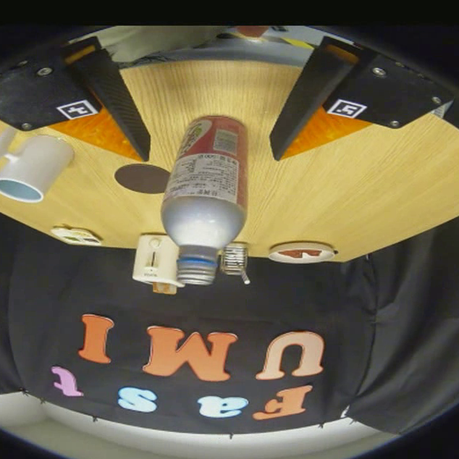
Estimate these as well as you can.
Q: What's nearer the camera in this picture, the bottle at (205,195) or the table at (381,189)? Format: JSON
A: {"answer": "bottle"}
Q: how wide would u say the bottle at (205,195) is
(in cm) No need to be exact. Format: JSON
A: {"answer_cm": 6}
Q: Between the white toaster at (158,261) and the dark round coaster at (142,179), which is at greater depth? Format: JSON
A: {"answer": "white toaster"}
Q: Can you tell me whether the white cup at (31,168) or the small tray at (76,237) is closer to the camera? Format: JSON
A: {"answer": "white cup"}
